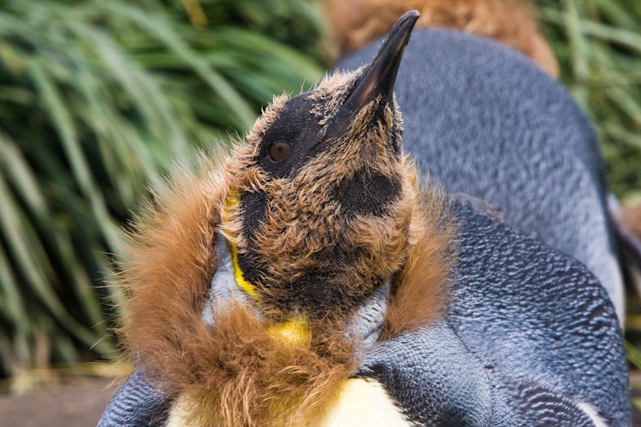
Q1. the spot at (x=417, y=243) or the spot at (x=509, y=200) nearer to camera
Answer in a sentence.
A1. Depth-wise, of the spot at (x=417, y=243) and the spot at (x=509, y=200), the nearer is the spot at (x=417, y=243).

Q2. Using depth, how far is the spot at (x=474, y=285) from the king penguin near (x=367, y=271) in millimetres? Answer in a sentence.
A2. Measured in 3D, the distance from the spot at (x=474, y=285) to the king penguin near (x=367, y=271) is 134 millimeters.

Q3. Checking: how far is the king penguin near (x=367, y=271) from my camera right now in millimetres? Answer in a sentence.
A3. The scene depth at the king penguin near (x=367, y=271) is 751 millimeters.

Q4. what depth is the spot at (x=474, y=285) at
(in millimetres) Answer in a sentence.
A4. The spot at (x=474, y=285) appears at a camera distance of 851 millimeters.

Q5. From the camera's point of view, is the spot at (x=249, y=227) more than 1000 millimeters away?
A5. no

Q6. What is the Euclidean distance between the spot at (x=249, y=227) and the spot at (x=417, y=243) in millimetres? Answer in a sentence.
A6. Measured point to point, the spot at (x=249, y=227) and the spot at (x=417, y=243) are 122 millimeters apart.

